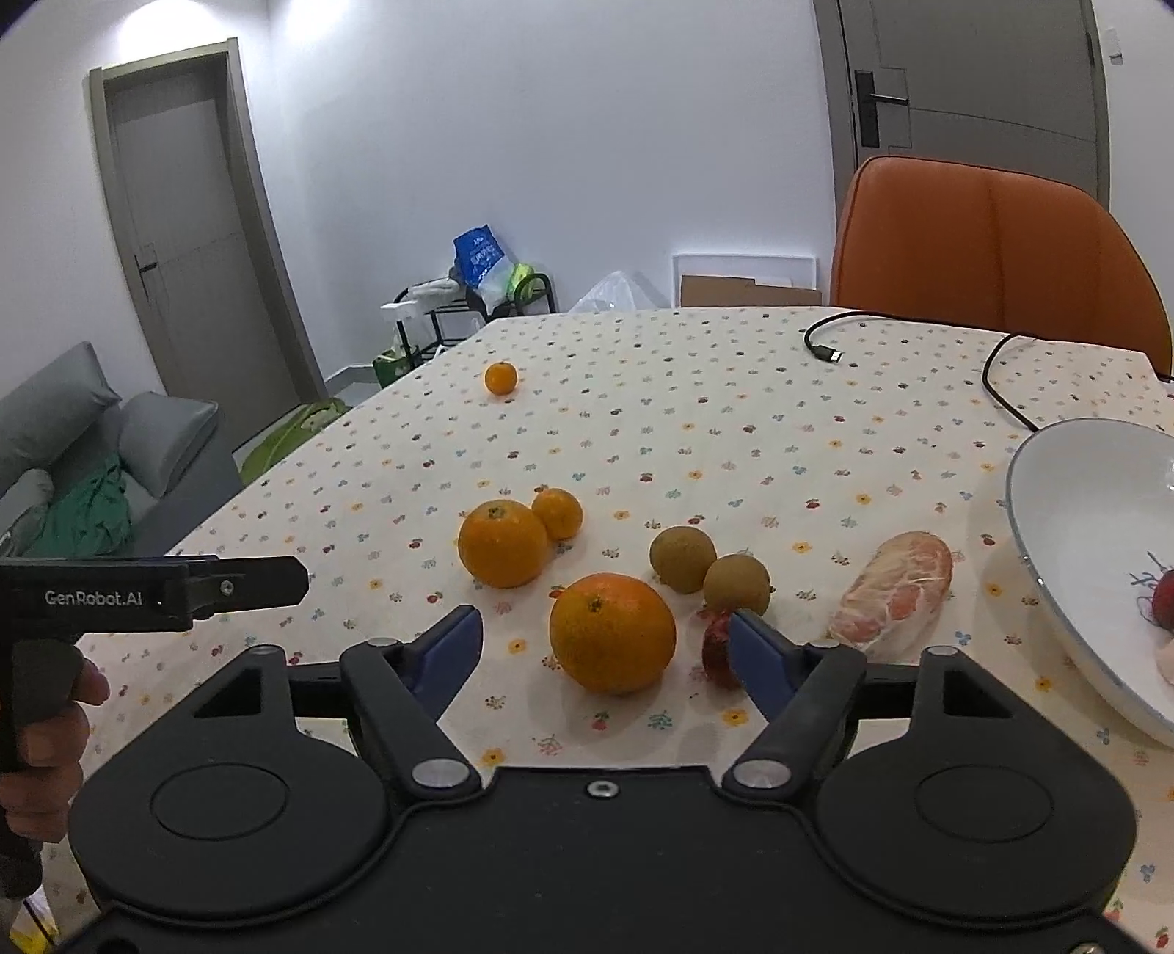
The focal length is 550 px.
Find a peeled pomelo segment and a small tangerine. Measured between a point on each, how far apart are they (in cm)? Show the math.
Peeled pomelo segment: pixel (892, 593), depth ≈ 16.8 cm
Small tangerine: pixel (558, 512), depth ≈ 24.0 cm
Difference in the image plane ≈ 12.2 cm
Depth difference = 24.0 - 16.8 = 7.2 cm
Straight-line distance = √(difference in the image plane² + depth difference²) = √(12.2² + 7.2²) = 14.2 cm
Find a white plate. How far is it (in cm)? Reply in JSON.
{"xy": [1057, 529], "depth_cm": 17.6}
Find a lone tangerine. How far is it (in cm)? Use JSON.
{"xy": [501, 379], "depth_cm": 39.1}
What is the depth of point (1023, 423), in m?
0.256
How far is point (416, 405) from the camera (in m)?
0.408
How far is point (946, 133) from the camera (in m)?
1.024
